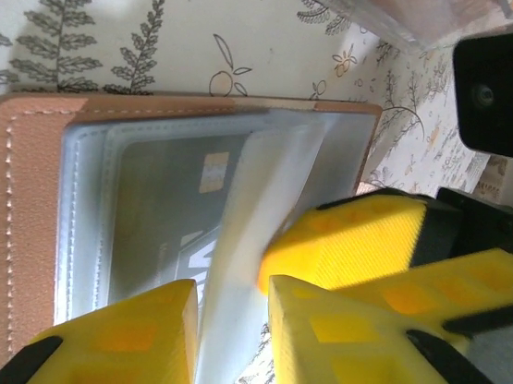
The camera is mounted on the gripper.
> the 3d offset from hand to the dark credit card at <159, 218> in hand frame
left 1.9 cm, up 1.9 cm and forward 0.7 cm
